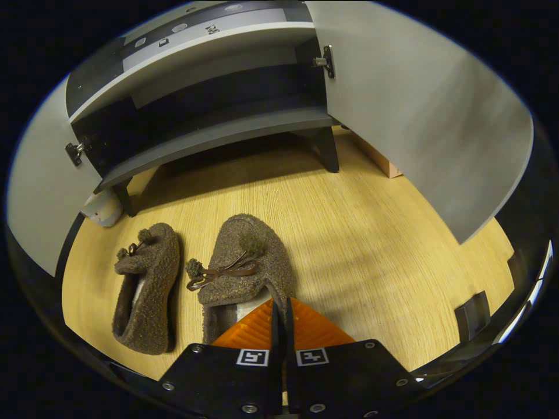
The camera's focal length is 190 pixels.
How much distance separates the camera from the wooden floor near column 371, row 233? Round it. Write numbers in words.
Twenty-six centimetres.
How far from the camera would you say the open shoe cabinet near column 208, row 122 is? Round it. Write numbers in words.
Thirty-two centimetres.
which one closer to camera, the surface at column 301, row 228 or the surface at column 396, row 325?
The surface at column 396, row 325.
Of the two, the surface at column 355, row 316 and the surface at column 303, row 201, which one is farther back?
The surface at column 303, row 201.
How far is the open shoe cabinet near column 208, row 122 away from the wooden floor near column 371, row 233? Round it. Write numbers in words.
Thirty-eight centimetres.
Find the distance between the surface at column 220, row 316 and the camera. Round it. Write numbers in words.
Fourteen centimetres.
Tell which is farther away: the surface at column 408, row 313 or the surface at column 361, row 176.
The surface at column 361, row 176.
